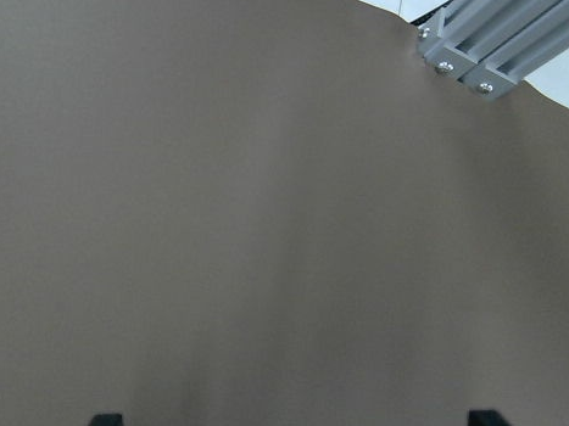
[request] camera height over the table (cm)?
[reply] 24.5
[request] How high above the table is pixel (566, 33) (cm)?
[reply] 7.7
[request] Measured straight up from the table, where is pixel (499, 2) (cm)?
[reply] 7.2
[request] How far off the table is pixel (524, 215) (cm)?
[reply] 0.0
